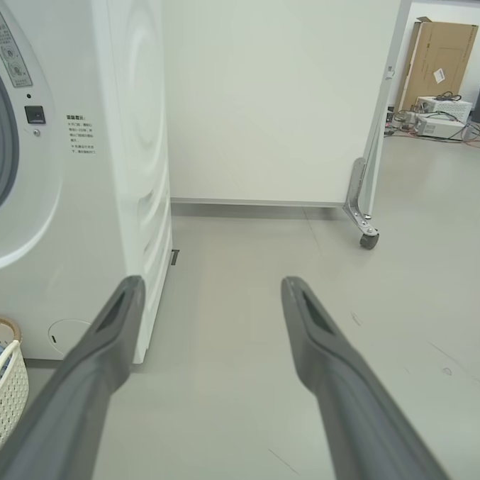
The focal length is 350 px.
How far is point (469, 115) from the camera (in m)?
2.51
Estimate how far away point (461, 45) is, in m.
2.39
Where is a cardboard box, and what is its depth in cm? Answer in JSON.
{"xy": [440, 47], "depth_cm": 241.3}
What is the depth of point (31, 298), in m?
0.57
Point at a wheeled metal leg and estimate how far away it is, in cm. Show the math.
Pixel: (352, 204)
Edge pixels: (351, 171), (365, 248)
Size in pixels = √((365 - 351)² + (248 - 171)²) = 78 px
Physical size ≈ 24.9 cm
Distance = focal length · physical size / size in pixels = 350 · 24.9 / 78 = 111.7 cm
